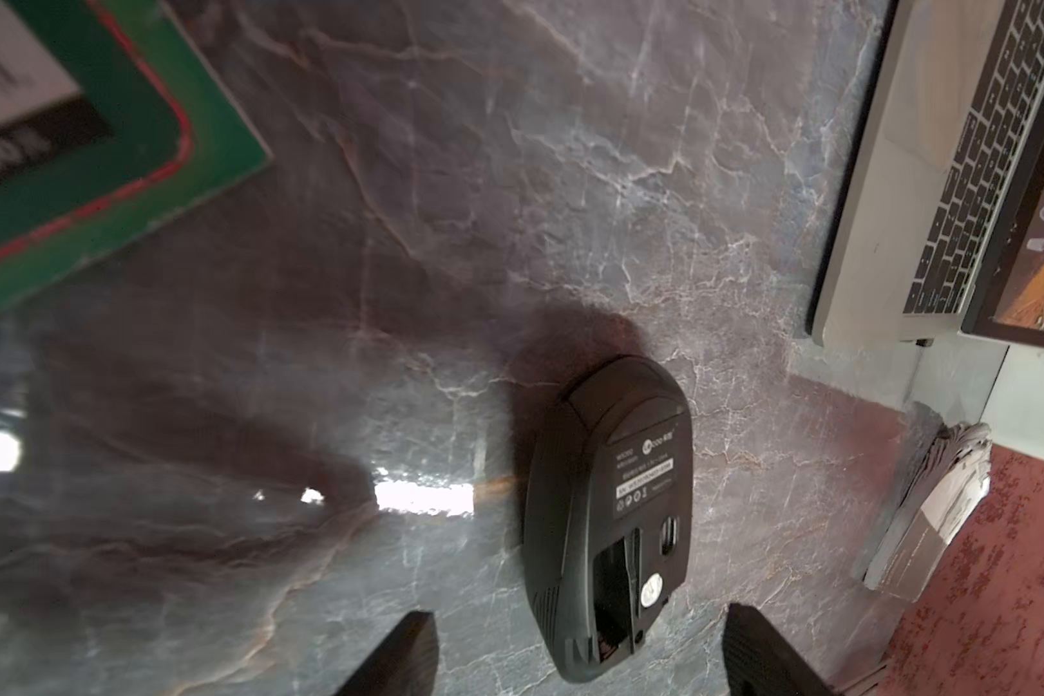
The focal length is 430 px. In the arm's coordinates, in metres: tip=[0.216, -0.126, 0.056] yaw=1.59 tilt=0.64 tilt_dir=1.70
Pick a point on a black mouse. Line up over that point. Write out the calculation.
Black mouse: at (610, 515)
Spot straight below the gripper: (489, 513)
Gap right in the image ≈ 0.021 m
Gap up in the image ≈ 0.009 m
Image right, in the arm's axes = (cos(yaw), sin(yaw)) = (cos(1.59), sin(1.59)) = (-0.019, 1.000)
Image up, in the arm's axes = (-sin(yaw), cos(yaw)) = (-1.000, -0.019)
Move = gap right × image right + gap up × image up = 0.021 × (-0.019, 1.000) + 0.009 × (-1.000, -0.019) = (-0.009, 0.021) m
Target = tip + move = (0.216, -0.126) + (-0.009, 0.021) = (0.207, -0.105) m
Length of the move = √((-0.009)² + 0.021²) = 0.023 m
Already lined up (within 0.02 m)? 0.023 ≥ 0.02, so no
